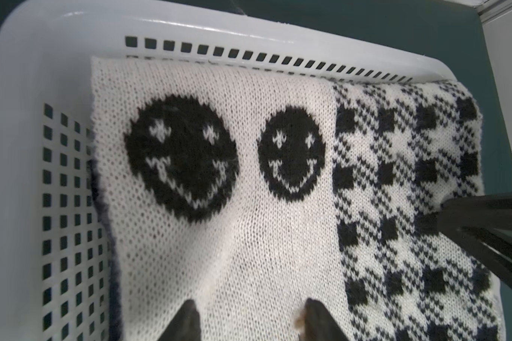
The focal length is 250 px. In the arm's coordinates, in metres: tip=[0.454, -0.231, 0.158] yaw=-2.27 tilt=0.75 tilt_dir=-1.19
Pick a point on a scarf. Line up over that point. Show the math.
Scarf: at (229, 246)
Where the gripper would land: (217, 284)
Offset right in the image ~ 0.009 m
Offset up in the image ~ 0.019 m
Image right, in the arm's axes = (cos(yaw), sin(yaw)) = (cos(-2.27), sin(-2.27)) = (-0.644, -0.765)
Image up, in the arm's axes = (-sin(yaw), cos(yaw)) = (0.765, -0.644)
Move = offset right * image right + offset up * image up = 0.009 * (-0.644, -0.765) + 0.019 * (0.765, -0.644) = (0.009, -0.019) m
Goal = tip + move = (0.454, -0.231) + (0.009, -0.019) = (0.463, -0.250) m
Length of the move = sqrt(0.009**2 + (-0.019)**2) = 0.021 m
Lined up before moving (within 0.02 m)? 0.021 >= 0.02, so no
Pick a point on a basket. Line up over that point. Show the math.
Basket: at (73, 5)
Where the gripper would land: (217, 284)
Offset right in the image ~ -0.080 m
Offset up in the image ~ 0.131 m
Image right, in the arm's axes = (cos(yaw), sin(yaw)) = (cos(-2.27), sin(-2.27)) = (-0.644, -0.765)
Image up, in the arm's axes = (-sin(yaw), cos(yaw)) = (0.765, -0.644)
Move = offset right * image right + offset up * image up = -0.080 * (-0.644, -0.765) + 0.131 * (0.765, -0.644) = (0.152, -0.023) m
Goal = tip + move = (0.454, -0.231) + (0.152, -0.023) = (0.606, -0.254) m
Length of the move = sqrt(0.152**2 + (-0.023)**2) = 0.154 m
Lined up before moving (within 0.02 m)? 0.154 >= 0.02, so no
